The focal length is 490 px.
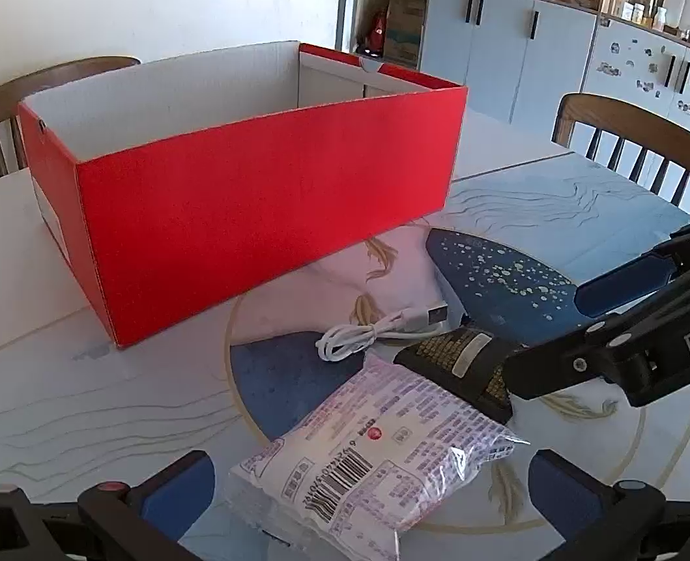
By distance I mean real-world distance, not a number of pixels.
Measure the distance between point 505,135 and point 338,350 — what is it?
0.483 meters

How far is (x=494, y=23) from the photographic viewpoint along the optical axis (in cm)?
212.9

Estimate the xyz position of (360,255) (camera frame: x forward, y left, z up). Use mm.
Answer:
(336, -11, 17)

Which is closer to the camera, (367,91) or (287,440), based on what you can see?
(287,440)

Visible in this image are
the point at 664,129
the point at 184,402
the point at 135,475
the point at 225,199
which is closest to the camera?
the point at 135,475

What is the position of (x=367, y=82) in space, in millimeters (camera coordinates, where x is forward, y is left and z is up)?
(407, -18, 176)

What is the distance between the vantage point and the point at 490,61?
2235mm

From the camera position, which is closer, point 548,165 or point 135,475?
point 135,475

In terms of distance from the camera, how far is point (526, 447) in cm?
21.0

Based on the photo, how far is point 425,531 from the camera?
0.571 ft

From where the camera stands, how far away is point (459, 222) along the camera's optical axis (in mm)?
388

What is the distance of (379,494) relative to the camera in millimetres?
147

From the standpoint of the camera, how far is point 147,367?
23.8 centimetres

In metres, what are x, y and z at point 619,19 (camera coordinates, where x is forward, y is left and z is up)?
(1.628, -1.135, 1.159)

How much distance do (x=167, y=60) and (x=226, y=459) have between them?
1.119ft

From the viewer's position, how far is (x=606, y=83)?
180.1 centimetres

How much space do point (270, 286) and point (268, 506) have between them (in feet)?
0.525

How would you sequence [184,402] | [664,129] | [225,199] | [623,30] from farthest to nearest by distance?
[623,30], [664,129], [225,199], [184,402]

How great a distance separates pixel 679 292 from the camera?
12.1 centimetres

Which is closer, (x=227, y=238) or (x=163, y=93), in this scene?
(x=227, y=238)

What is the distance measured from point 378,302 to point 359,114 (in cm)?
11.4

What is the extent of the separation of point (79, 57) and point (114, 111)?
0.796 meters

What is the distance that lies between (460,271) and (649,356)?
0.718 feet
